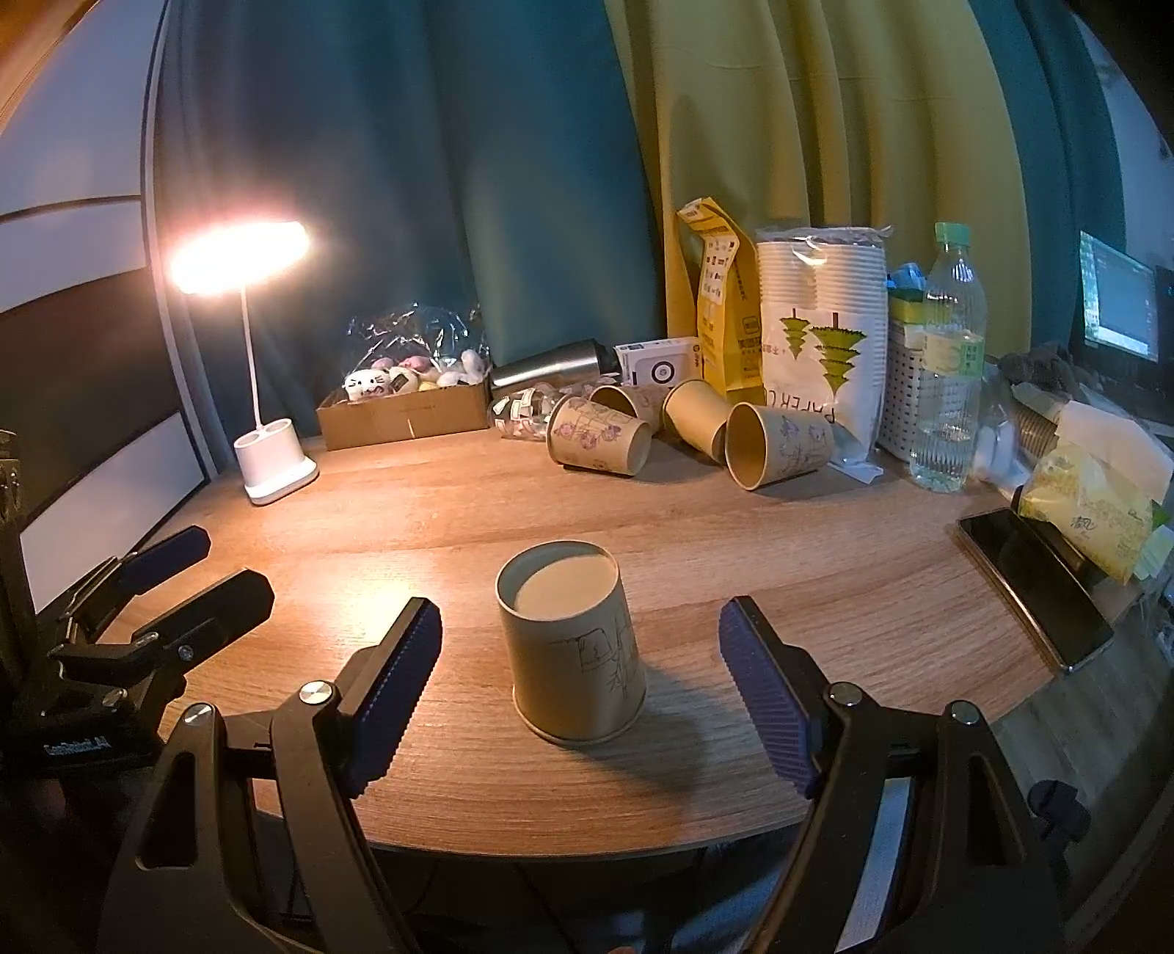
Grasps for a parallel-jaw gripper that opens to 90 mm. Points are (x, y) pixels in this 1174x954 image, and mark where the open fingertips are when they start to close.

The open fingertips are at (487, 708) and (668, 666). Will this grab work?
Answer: No

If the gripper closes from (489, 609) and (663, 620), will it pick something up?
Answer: Yes

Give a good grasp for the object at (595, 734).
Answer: [[485, 650], [649, 618]]

